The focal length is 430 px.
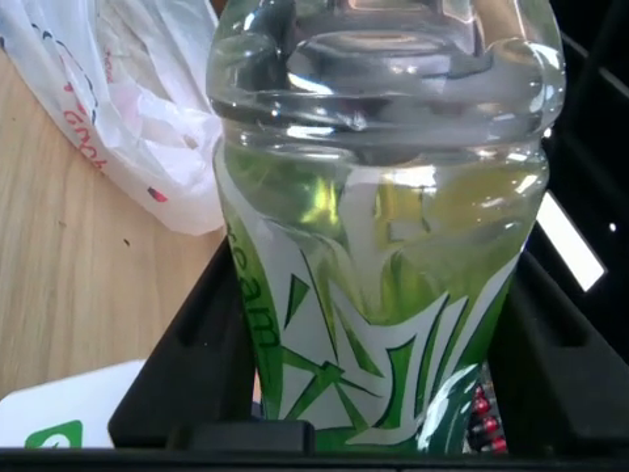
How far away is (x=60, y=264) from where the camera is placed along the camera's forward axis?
218 millimetres

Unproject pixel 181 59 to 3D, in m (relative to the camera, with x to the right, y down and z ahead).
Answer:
(-0.146, -0.194, 0.477)

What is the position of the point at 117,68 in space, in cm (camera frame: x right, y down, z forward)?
(-17.7, -15.0, 39.2)

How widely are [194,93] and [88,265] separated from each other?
30.0 cm

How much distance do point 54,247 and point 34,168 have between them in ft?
0.139

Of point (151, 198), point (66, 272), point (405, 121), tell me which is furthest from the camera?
point (151, 198)

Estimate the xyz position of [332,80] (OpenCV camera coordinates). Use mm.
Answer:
(3, -26, 71)

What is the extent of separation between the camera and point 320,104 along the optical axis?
7.1 centimetres

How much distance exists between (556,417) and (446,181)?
42 mm

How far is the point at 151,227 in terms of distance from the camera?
0.342m

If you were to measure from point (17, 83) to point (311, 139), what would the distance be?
236 mm

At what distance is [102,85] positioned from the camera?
0.241m

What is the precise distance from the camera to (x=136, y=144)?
245 mm

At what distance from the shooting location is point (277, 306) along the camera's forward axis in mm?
82

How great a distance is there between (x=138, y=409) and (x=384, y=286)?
4.5 centimetres

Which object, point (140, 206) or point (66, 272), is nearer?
point (66, 272)

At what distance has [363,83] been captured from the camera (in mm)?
70

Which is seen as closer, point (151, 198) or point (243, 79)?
point (243, 79)

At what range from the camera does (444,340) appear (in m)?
0.080

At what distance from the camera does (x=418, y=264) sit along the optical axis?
7.3cm

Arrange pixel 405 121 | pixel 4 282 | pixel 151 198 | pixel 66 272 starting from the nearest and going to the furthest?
pixel 405 121, pixel 4 282, pixel 66 272, pixel 151 198

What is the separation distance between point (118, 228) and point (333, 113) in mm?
254

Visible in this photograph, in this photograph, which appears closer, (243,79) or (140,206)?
(243,79)
